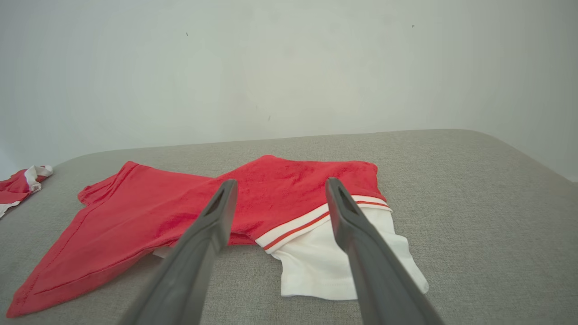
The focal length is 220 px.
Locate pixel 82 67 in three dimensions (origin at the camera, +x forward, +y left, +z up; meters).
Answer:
(0.653, 0.643, 0.350)

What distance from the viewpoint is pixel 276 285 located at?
0.671 feet

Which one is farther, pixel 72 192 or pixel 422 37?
pixel 422 37

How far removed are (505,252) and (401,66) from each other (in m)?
0.537

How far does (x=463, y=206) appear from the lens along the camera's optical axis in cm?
25.5

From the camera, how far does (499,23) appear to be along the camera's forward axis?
1.655 feet

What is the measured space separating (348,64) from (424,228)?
50.8cm

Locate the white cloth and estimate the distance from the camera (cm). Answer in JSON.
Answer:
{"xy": [325, 266], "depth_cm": 20.7}

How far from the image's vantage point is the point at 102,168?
453 mm

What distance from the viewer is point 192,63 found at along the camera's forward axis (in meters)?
0.622

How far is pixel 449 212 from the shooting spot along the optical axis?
25.0cm

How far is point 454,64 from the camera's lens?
562mm

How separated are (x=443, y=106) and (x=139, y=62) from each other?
892mm

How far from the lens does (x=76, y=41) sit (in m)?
0.615

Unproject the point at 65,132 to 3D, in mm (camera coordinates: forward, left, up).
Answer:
(773, 819, 177)

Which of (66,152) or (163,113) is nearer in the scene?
(163,113)

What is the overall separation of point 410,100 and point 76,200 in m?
0.789
